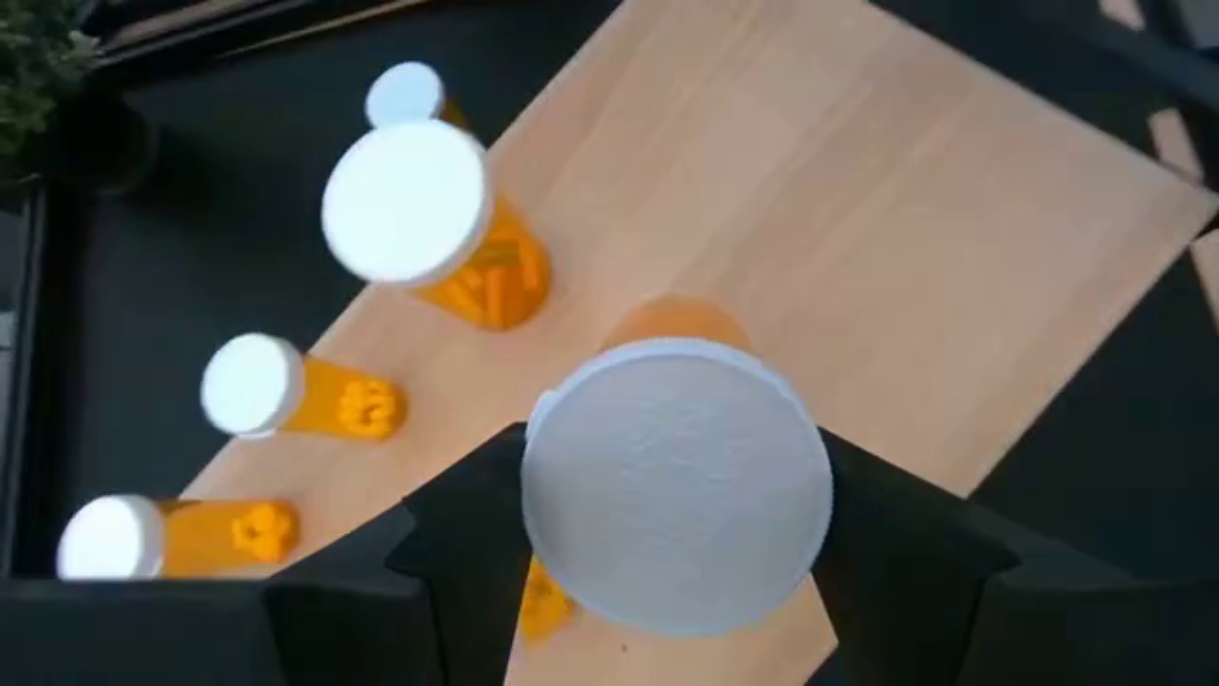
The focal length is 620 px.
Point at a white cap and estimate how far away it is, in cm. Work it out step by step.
Location: (679, 483)
Endpoints: (677, 340), (677, 633)
Size in the image = 633 - 340 = 293 px
Physical size ≈ 4.3 cm
Distance from the camera = focal length × physical size / size in the image = 620 × 4.3 / 293 = 9.1 cm
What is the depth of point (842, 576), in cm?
8.6
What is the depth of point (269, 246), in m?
0.425
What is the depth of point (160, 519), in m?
0.166
